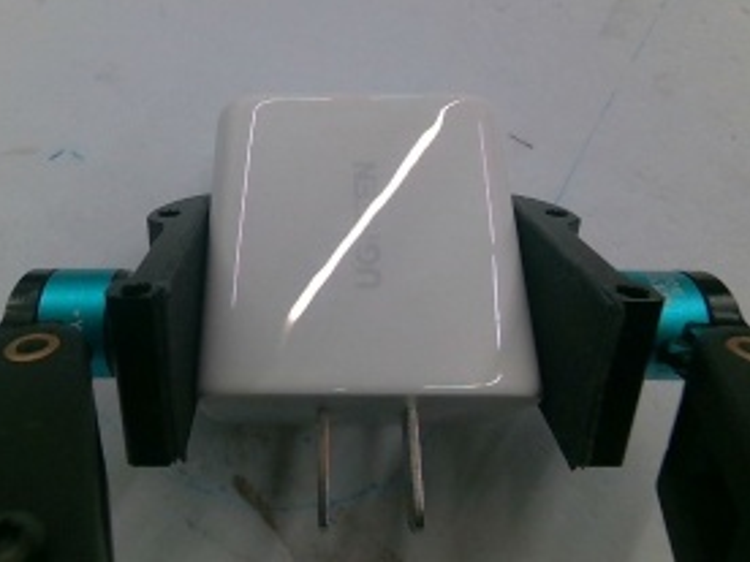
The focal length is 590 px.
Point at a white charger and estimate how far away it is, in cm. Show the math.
Position in the image: (365, 305)
Edge pixels: (205, 310), (528, 310)
Span in the image = 528 − 205 = 323 px
Physical span ≈ 4.5 cm
Distance from the camera = focal length × physical span / span in the image = 590 × 4.5 / 323 = 8.2 cm
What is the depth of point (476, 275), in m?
0.083
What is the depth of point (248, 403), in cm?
7.9
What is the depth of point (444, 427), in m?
0.093
